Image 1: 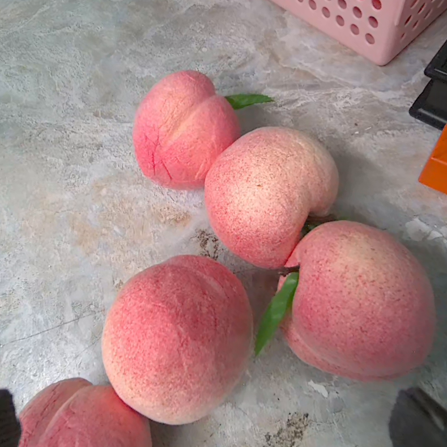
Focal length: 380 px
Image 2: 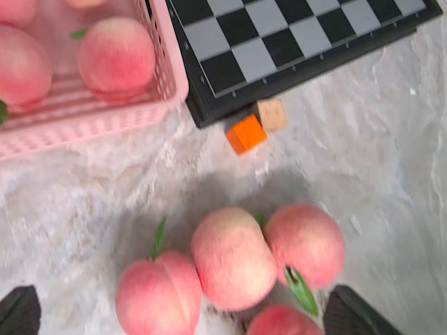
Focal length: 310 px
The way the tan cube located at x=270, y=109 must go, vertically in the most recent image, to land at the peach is down.
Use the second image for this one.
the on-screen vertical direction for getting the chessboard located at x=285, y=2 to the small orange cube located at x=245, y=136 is down
